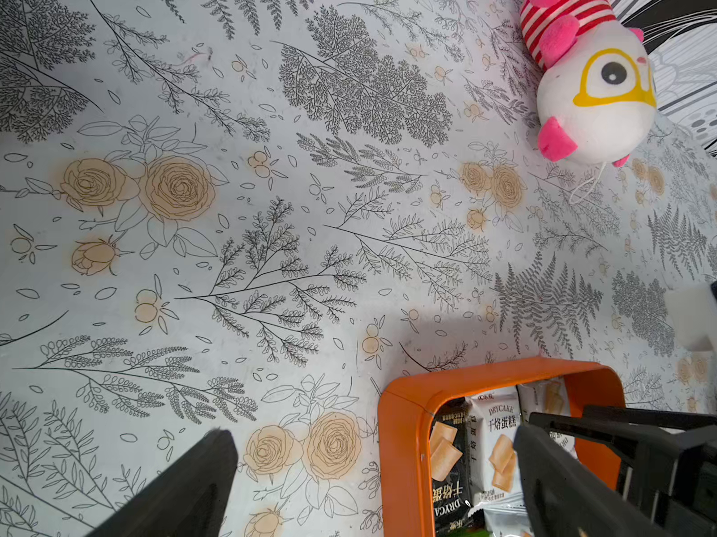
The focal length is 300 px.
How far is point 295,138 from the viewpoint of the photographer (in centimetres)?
22.2

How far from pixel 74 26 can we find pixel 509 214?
0.34 metres

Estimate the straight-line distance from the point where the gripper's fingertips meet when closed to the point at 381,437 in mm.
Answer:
127

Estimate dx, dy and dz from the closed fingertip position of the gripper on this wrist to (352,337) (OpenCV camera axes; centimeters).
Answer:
(-0.8, -0.5, 12.1)

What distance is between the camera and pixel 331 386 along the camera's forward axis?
0.20 m

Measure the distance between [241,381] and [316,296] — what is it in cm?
6.7

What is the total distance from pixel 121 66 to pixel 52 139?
57 mm

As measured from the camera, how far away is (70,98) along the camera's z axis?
177mm

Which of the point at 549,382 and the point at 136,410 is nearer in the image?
the point at 136,410

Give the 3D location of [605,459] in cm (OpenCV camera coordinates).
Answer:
(20.4, 14.8, 24.2)

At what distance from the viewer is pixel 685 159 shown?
446 mm

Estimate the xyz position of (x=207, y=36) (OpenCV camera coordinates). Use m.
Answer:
(-0.102, -0.147, 0.210)

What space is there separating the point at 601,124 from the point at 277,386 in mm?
343

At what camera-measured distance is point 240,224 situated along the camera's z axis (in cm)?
20.0

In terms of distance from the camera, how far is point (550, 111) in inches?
11.38

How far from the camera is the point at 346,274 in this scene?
0.725 ft

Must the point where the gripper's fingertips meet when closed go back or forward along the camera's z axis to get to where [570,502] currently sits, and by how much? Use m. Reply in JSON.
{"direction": "back", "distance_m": 0.027}

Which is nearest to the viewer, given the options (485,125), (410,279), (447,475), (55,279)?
(55,279)

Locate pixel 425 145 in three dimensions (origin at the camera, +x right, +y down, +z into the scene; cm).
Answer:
(6.0, -10.1, 26.6)

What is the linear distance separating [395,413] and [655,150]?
516 millimetres

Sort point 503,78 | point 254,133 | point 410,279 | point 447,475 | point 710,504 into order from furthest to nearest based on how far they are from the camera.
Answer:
point 503,78 > point 410,279 > point 254,133 > point 447,475 > point 710,504

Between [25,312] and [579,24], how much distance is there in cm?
45.1

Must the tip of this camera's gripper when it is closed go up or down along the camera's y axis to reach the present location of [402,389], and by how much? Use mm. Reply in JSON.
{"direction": "down", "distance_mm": 24}

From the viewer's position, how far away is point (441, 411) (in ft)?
0.65

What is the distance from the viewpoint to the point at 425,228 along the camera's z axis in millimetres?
252

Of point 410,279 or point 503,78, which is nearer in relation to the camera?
point 410,279

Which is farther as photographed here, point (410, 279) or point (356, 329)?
point (410, 279)
